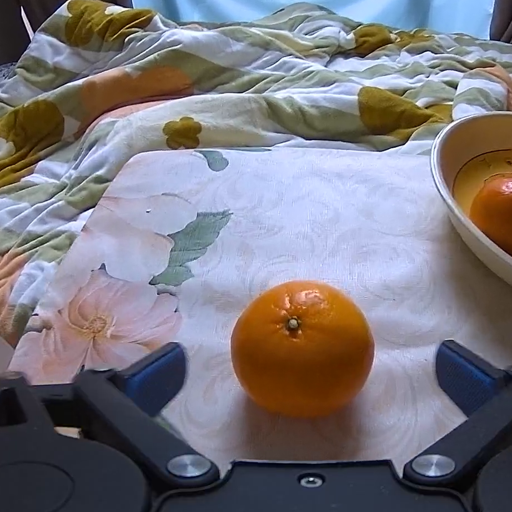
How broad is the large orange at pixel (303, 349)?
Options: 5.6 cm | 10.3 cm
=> 5.6 cm
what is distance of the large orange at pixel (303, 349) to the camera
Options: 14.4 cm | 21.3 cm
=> 14.4 cm
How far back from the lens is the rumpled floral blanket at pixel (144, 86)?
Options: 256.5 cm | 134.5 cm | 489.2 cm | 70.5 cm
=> 70.5 cm
